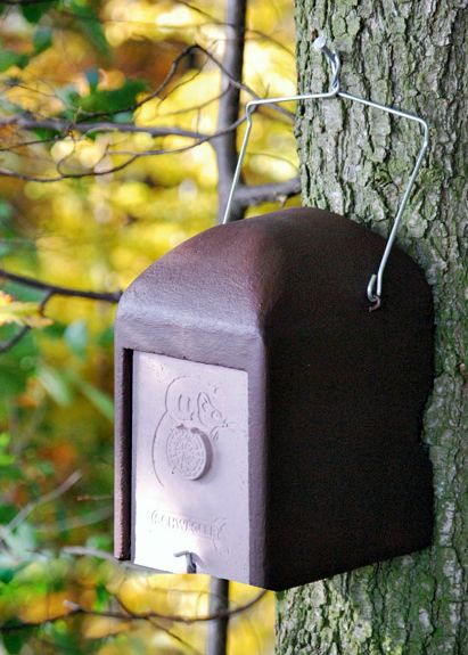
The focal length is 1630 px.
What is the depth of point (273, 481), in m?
1.089
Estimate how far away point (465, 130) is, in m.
1.201
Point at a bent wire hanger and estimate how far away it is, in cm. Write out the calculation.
Position in the image: (354, 98)
Opposite edges: (313, 43), (379, 303)
Apparent size = √((379 - 313)² + (303 - 43)²) = 268 px
True size ≈ 19.7 cm
Depth = focal length × true size / apparent size = 1630 × 19.7 / 268 = 119.8 cm
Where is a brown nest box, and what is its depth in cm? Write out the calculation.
Position in the image: (272, 403)
Opposite edges: (245, 581), (303, 209)
Apparent size = √((303 - 245)² + (581 - 209)²) = 376 px
True size ≈ 26.3 cm
Depth = focal length × true size / apparent size = 1630 × 26.3 / 376 = 114.0 cm
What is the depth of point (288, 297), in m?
1.102
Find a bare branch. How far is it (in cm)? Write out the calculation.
Position in the image: (43, 500)
Opposite edges: (6, 526), (81, 474)
Apparent size = √((81 - 6)² + (526 - 474)²) = 91 px
True size ≈ 9.4 cm
Depth = focal length × true size / apparent size = 1630 × 9.4 / 91 = 168.4 cm
